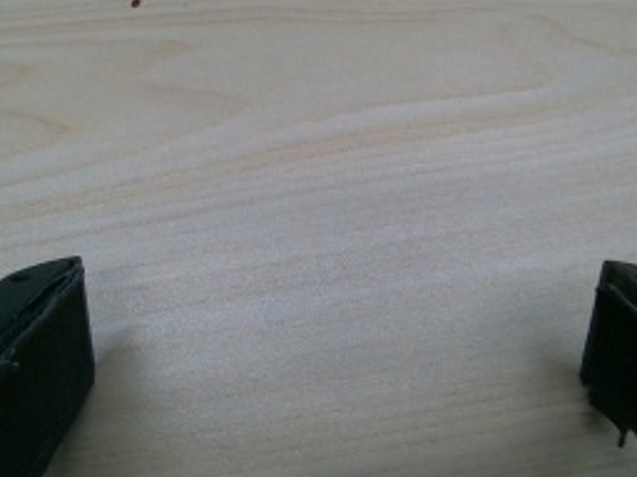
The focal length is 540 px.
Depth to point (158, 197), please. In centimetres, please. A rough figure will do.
Approx. 15 cm.
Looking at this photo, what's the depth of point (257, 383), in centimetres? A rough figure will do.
Approx. 13 cm.
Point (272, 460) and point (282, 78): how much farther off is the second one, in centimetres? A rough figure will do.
Approx. 6 cm.
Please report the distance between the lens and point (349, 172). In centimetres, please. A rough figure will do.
Approx. 16 cm.
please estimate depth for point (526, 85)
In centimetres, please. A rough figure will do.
Approx. 18 cm.
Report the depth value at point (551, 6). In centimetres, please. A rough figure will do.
Approx. 20 cm.
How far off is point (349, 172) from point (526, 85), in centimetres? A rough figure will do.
Approx. 7 cm.
